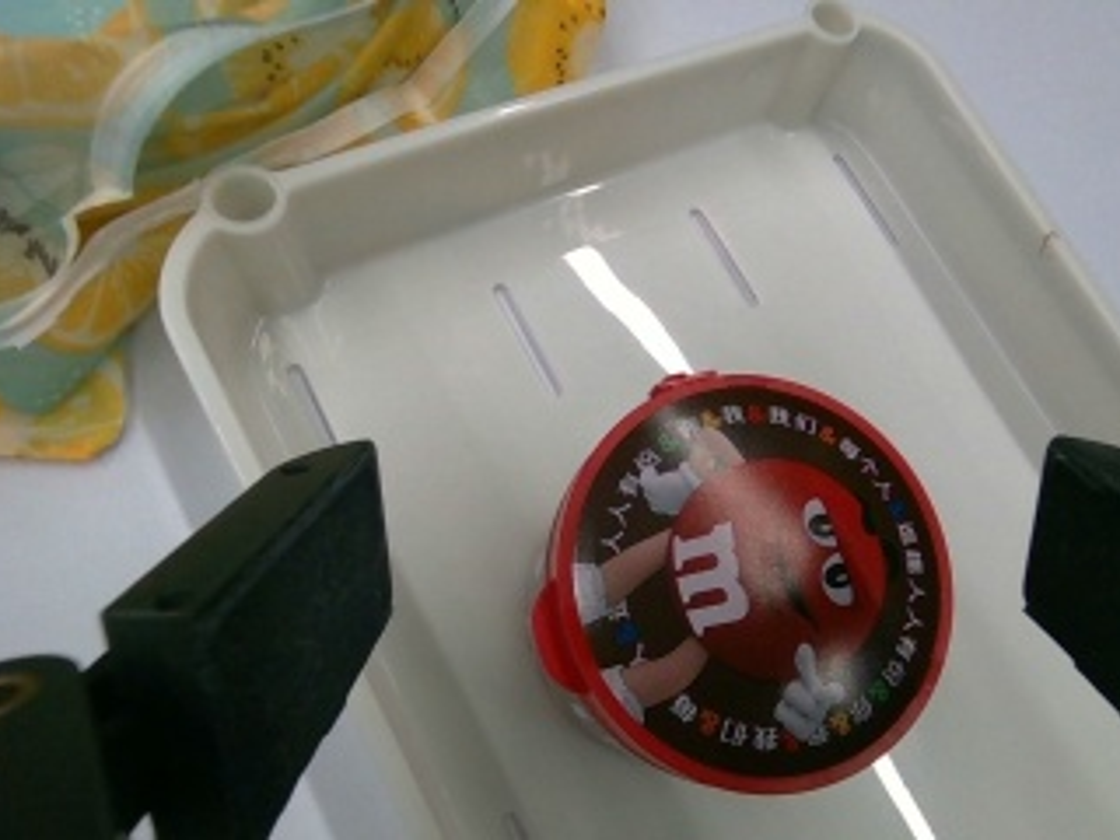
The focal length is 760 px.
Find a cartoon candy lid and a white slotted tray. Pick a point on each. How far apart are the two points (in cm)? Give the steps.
Cartoon candy lid: at (740, 614), depth ≈ 11.2 cm
White slotted tray: at (747, 211), depth ≈ 23.2 cm
Difference across the image ≈ 9.4 cm
Depth difference = 23.2 - 11.2 = 12.0 cm
Total distance = √(difference across the image² + depth difference²) = √(9.4² + 12.0²) = 15.2 cm
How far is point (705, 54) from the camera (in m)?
0.20
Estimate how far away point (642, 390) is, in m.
0.21
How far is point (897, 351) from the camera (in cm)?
22.9
